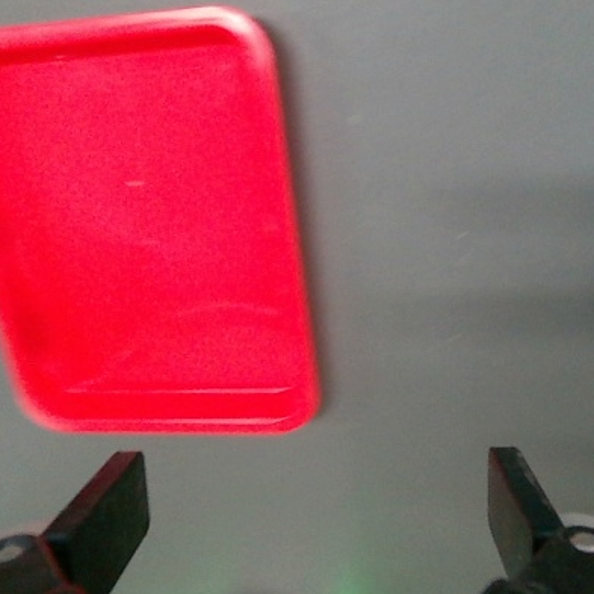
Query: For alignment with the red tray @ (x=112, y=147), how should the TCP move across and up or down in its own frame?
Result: It's 17.6 centimetres left and 12.8 centimetres up.
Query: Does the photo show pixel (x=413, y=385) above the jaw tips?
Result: Yes.
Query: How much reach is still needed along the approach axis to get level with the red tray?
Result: 29.3 centimetres.
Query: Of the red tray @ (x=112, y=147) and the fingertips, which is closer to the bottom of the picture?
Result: The fingertips are nearer the bottom of the picture than the red tray @ (x=112, y=147).
